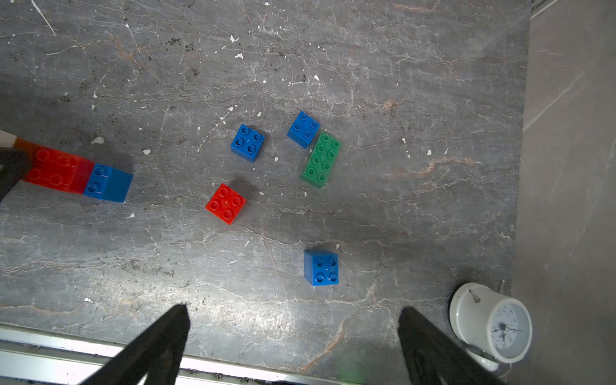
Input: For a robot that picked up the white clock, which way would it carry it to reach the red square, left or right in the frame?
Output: left
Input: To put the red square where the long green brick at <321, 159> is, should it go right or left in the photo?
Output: right
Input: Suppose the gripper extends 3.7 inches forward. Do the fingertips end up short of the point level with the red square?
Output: Yes.
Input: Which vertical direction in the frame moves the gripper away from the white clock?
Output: up
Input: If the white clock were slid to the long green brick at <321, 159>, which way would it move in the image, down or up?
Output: up
